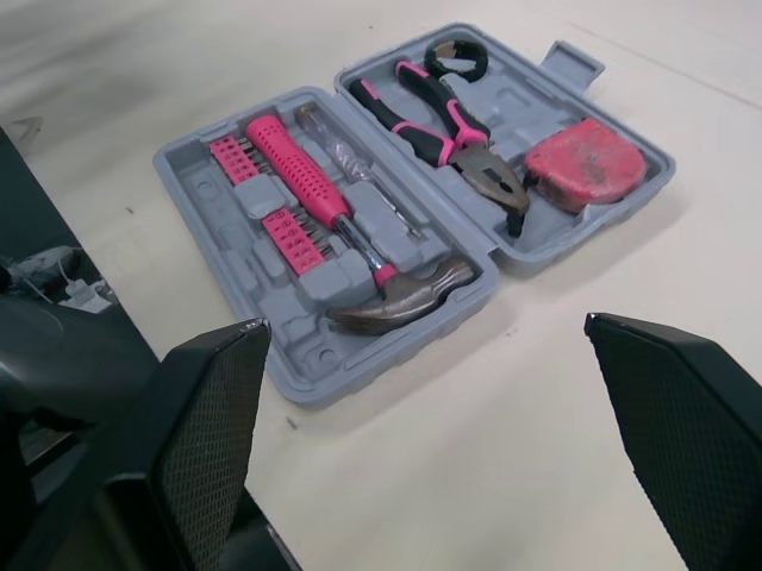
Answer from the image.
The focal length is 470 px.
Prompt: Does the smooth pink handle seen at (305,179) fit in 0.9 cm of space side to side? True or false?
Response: false

